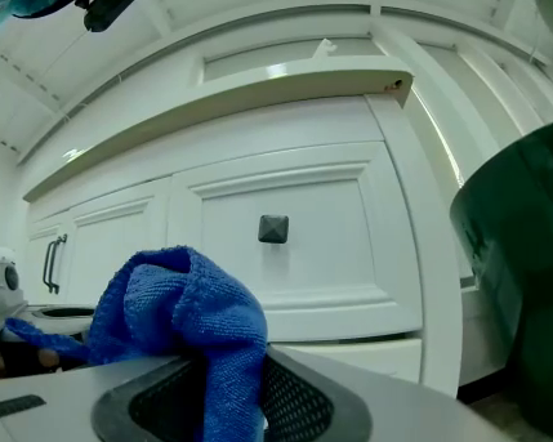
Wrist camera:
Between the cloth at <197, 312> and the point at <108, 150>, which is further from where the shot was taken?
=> In terms of distance to the camera, between the point at <108, 150> and the cloth at <197, 312> the larger belongs to the point at <108, 150>.
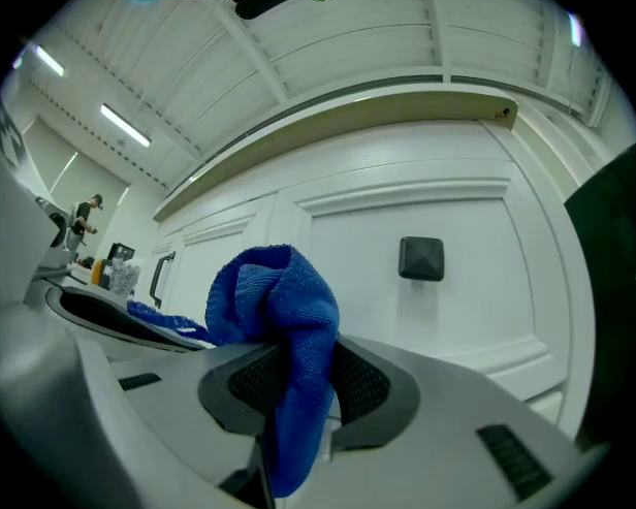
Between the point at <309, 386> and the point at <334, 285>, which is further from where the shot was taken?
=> In terms of distance to the camera, between the point at <334, 285> and the point at <309, 386> the larger belongs to the point at <334, 285>.
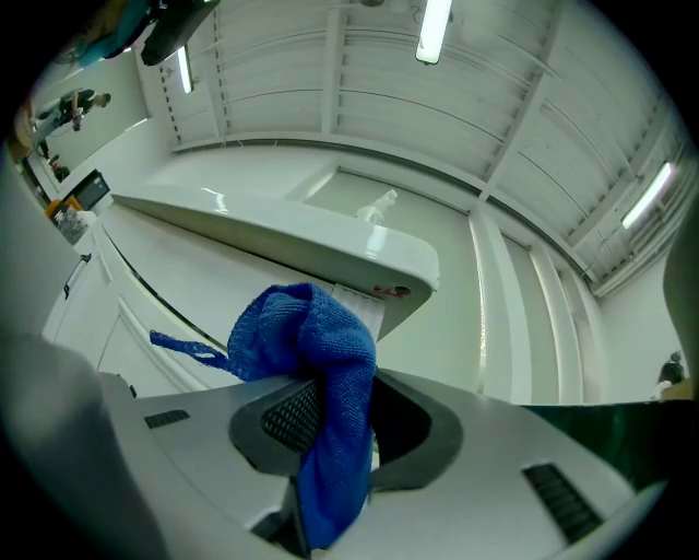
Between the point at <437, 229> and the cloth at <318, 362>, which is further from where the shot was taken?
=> In terms of distance to the camera, between the cloth at <318, 362> and the point at <437, 229> the larger belongs to the point at <437, 229>.
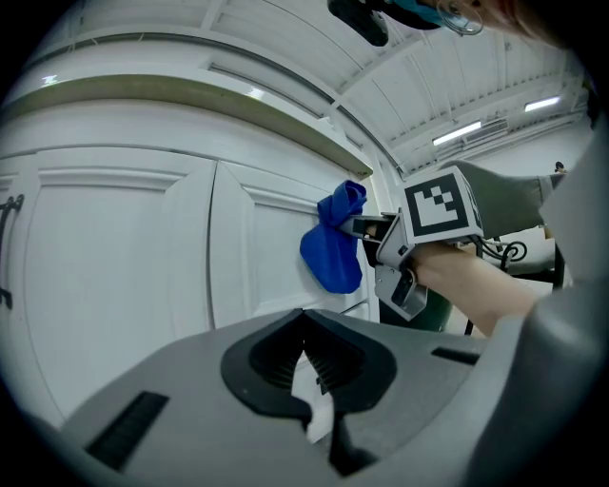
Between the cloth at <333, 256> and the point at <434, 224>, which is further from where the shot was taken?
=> In terms of distance to the camera, between the point at <434, 224> and the cloth at <333, 256> the larger belongs to the cloth at <333, 256>.
